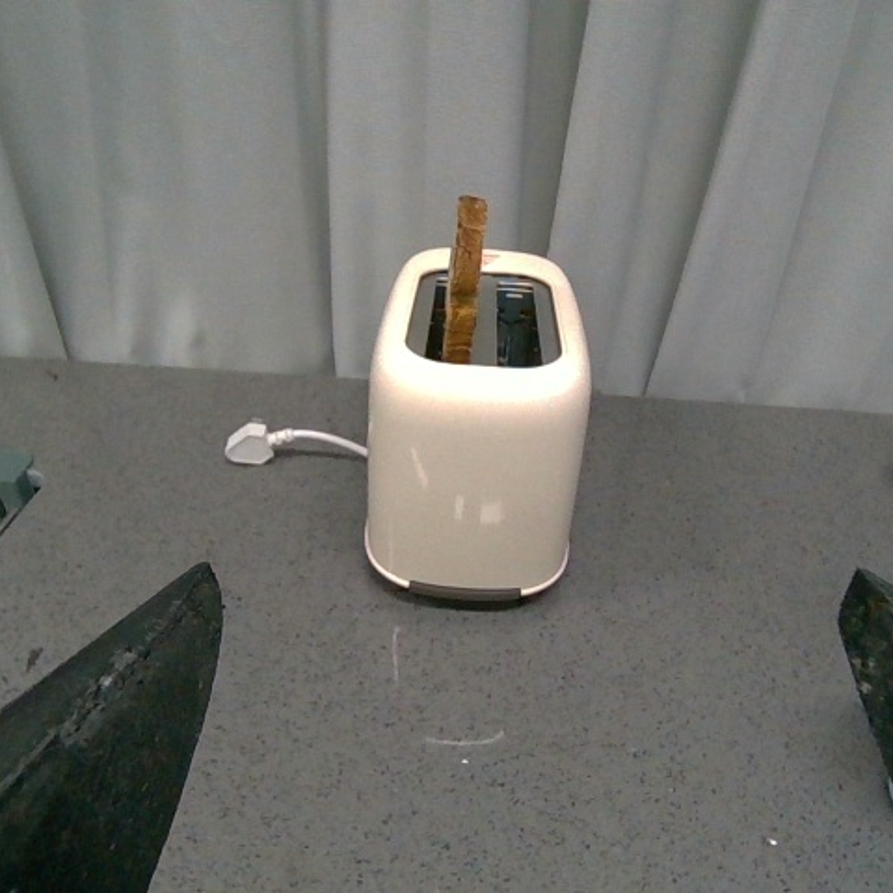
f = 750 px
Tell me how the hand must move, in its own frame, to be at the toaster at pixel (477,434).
0.1 centimetres to the right, 12.4 centimetres down and 27.7 centimetres forward

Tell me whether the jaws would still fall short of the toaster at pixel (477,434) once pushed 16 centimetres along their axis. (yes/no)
Yes

